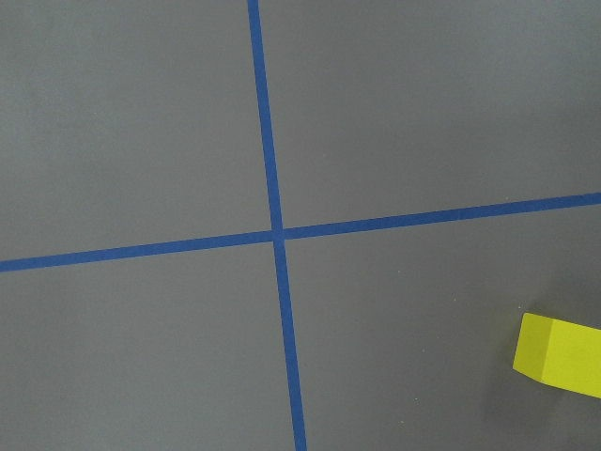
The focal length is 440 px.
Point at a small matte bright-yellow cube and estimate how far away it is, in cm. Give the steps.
Position in the image: (558, 352)
Edge pixels: (554, 386), (569, 323)
Span in the image = sqrt((569 - 554)^2 + (386 - 323)^2) = 65 px
Physical span ≈ 4.8 cm
Depth = focal length * physical span / span in the image = 440 * 4.8 / 65 = 32.5 cm
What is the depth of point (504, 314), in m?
0.376
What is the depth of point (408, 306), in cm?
38.0
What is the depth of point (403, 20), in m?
0.398
